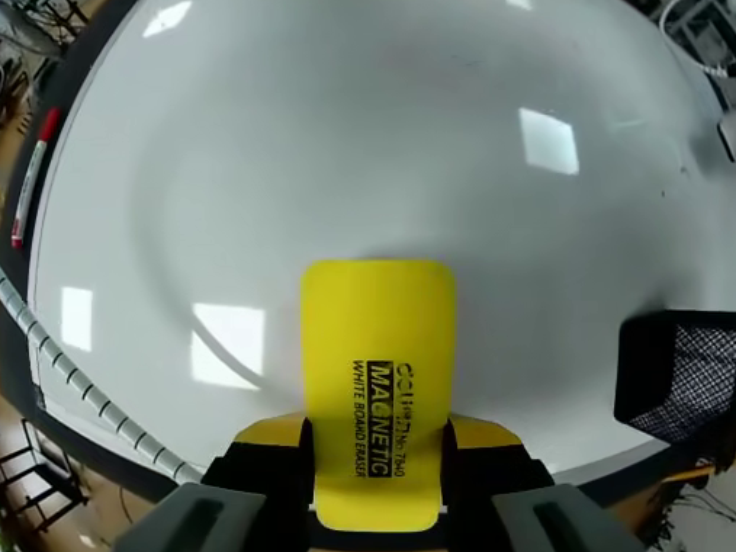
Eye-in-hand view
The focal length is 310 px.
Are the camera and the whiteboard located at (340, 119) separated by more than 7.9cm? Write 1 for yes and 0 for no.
1
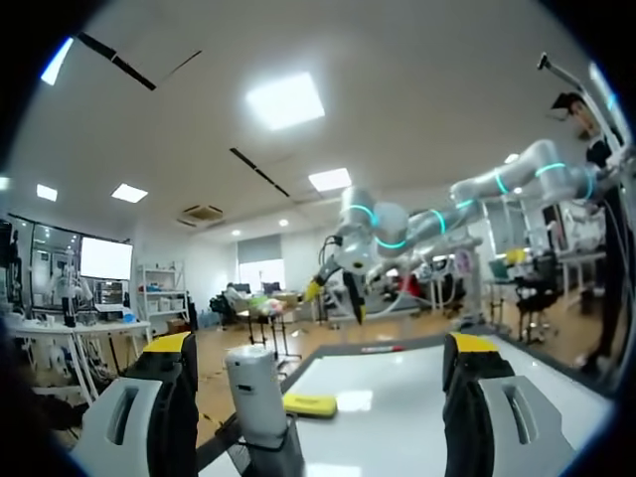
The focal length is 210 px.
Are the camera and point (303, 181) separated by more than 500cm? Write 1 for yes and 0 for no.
0
